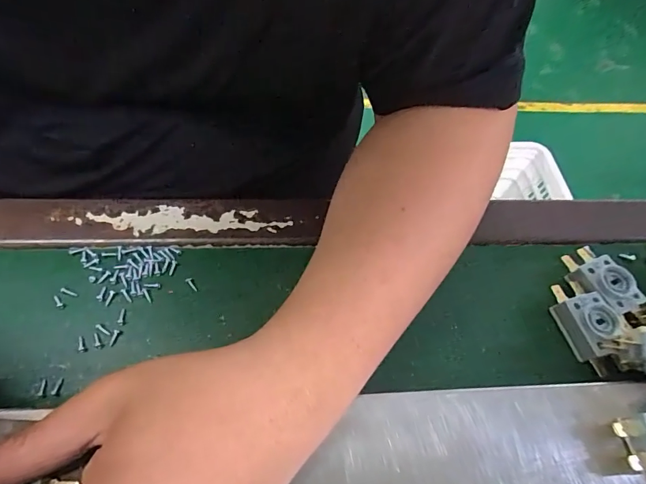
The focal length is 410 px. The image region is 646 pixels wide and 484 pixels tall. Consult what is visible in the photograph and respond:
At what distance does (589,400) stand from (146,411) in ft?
0.753

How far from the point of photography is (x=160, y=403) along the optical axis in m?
0.145

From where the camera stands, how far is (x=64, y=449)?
150 mm

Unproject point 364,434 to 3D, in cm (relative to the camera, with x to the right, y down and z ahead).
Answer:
(2.2, 10.2, 22.2)

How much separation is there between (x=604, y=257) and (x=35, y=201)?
39.3 cm

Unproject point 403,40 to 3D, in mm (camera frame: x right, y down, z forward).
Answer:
(46, -117, 239)

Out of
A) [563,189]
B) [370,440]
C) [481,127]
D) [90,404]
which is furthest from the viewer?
[563,189]

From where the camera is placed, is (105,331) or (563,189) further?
(563,189)

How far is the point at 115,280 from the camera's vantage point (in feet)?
0.834

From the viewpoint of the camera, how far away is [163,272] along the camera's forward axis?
0.857ft

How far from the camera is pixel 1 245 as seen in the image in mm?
257

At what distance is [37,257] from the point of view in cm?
25.8

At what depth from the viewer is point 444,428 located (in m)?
0.216

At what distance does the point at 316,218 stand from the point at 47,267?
0.585ft

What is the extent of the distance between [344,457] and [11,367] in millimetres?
191

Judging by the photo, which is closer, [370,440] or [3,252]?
[370,440]

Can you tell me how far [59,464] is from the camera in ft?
0.495

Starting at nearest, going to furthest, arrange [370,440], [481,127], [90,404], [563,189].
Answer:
1. [90,404]
2. [370,440]
3. [481,127]
4. [563,189]

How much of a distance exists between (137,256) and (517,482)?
9.76 inches

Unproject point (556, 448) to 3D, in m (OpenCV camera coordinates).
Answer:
(0.118, 0.105, 0.218)

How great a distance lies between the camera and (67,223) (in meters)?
0.268

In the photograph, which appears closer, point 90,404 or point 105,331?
point 90,404

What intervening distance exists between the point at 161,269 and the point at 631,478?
280 millimetres
